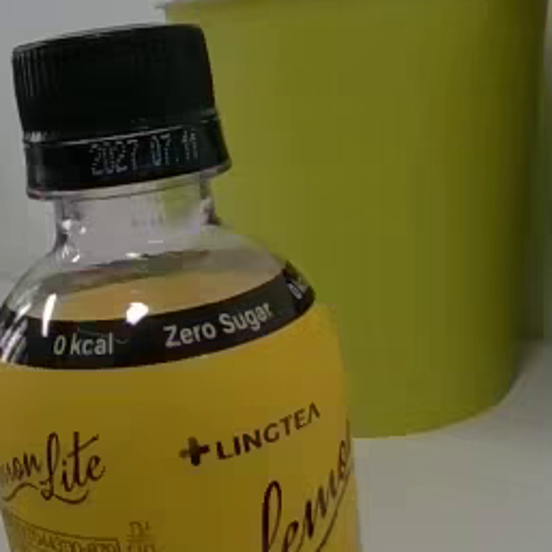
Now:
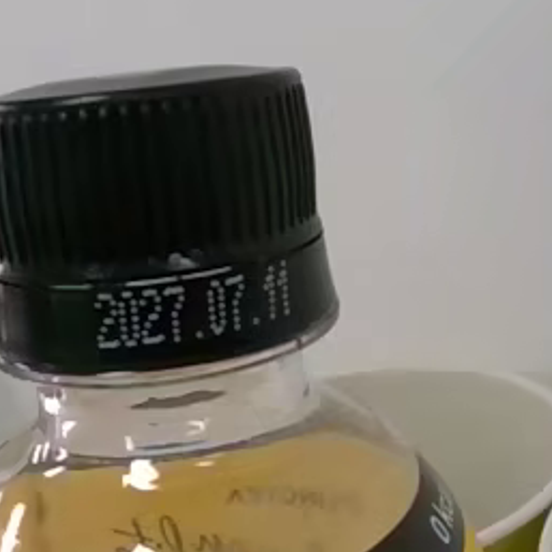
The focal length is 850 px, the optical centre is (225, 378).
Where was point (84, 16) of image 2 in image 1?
out of view
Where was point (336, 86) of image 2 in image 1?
out of view
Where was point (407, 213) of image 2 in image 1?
out of view
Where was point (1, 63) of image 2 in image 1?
out of view
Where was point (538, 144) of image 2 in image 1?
out of view
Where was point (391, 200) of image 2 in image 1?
out of view
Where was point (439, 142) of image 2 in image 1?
out of view
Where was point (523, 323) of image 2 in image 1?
out of view
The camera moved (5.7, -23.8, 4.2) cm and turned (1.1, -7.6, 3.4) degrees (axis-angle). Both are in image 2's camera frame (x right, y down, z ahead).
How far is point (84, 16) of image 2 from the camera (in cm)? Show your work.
Match in image 1: out of view, so can't triangulate
Depth by eye ≈ 55.9 cm
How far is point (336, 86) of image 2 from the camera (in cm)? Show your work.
Match in image 1: out of view, so can't triangulate
Depth by eye ≈ 44.2 cm
